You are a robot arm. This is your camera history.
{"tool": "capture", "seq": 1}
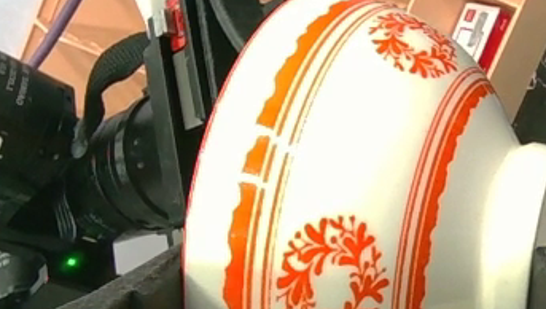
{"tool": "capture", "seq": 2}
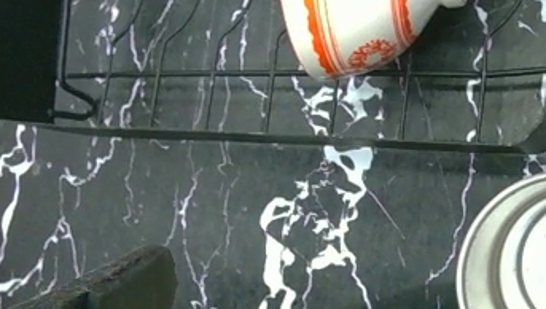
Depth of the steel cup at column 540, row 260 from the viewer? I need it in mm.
240 mm.

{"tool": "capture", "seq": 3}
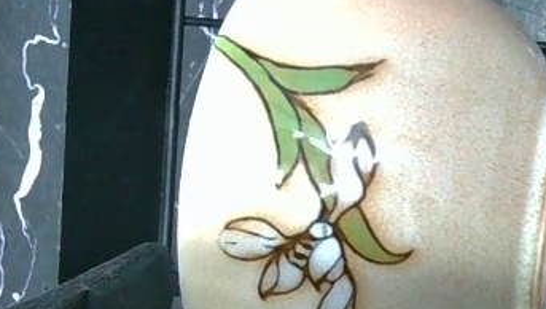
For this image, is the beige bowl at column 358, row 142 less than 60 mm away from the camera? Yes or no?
No.

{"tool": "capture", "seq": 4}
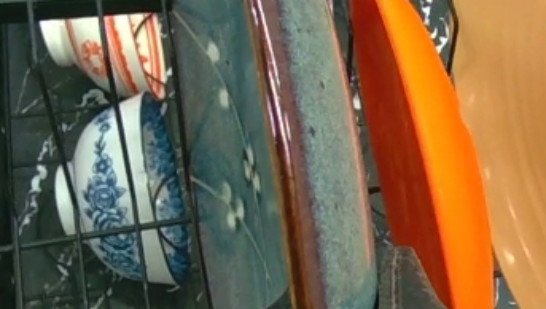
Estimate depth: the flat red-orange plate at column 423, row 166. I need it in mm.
164 mm.

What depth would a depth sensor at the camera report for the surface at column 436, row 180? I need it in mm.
162 mm.

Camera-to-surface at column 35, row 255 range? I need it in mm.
483 mm.

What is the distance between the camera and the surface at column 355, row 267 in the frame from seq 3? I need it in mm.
123 mm.

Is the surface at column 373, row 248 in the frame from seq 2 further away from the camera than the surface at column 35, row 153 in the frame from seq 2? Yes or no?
No.

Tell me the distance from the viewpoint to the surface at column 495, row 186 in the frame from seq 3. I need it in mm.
122 mm.

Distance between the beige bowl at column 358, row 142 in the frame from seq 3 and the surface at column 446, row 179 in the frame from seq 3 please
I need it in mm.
17 mm.

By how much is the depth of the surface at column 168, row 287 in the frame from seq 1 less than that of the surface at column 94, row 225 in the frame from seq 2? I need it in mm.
302 mm.

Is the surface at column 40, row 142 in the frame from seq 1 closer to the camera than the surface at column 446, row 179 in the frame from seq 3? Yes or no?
No.

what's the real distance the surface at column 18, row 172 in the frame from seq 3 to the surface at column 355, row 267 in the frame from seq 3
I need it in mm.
224 mm.

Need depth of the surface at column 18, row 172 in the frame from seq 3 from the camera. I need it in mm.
312 mm.

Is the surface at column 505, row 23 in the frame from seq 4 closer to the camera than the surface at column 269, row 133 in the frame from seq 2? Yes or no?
Yes.

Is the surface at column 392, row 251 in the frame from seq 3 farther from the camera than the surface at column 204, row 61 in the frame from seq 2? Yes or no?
No.

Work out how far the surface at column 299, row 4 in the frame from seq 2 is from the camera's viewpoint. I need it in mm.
249 mm.

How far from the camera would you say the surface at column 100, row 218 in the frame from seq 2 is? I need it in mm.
430 mm.

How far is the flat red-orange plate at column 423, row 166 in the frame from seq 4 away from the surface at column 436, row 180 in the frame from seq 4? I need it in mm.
5 mm.

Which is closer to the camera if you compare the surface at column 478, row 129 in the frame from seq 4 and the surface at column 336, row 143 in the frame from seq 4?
The surface at column 336, row 143 in the frame from seq 4.

